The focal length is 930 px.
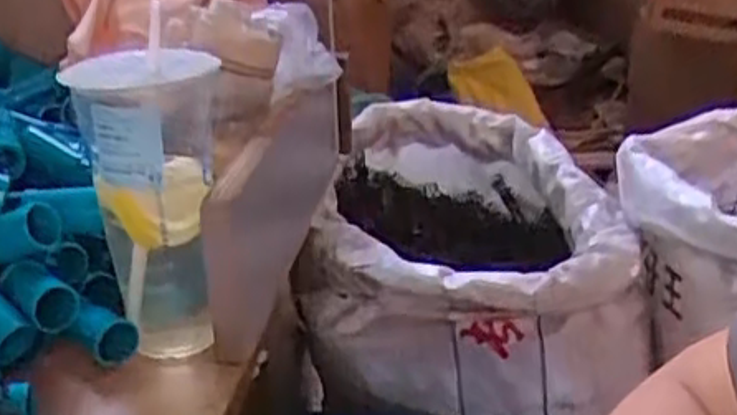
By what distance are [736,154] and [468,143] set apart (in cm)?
30.8

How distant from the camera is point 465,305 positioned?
0.73 m

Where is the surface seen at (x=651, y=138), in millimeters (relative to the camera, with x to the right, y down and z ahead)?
(309, -76, 1019)

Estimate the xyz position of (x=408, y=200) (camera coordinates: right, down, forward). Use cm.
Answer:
(5.0, -0.8, 115.0)

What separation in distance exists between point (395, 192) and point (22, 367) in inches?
26.07

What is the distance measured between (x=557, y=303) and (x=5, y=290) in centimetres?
41.1

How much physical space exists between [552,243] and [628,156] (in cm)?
27.4

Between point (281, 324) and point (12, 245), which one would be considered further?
point (281, 324)

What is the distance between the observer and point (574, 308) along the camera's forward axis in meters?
0.74

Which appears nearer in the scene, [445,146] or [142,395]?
[142,395]

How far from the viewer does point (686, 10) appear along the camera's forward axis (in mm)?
2669

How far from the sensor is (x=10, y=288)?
0.56 metres

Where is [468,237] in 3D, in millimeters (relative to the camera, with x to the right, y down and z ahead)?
(129, 38, 1195)

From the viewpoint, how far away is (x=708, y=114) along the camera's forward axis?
105.3cm

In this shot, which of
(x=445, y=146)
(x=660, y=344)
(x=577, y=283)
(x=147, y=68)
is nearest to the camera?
(x=147, y=68)

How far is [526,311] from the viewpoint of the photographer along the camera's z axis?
729 mm

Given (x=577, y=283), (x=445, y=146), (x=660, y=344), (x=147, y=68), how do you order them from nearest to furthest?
1. (x=147, y=68)
2. (x=577, y=283)
3. (x=660, y=344)
4. (x=445, y=146)

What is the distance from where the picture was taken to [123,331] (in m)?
0.57

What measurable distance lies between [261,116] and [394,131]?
1.548 feet

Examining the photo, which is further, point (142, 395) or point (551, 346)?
point (551, 346)

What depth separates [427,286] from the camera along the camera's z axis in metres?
0.74

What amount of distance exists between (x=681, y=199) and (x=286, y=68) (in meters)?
0.34

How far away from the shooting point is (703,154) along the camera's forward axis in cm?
104.2
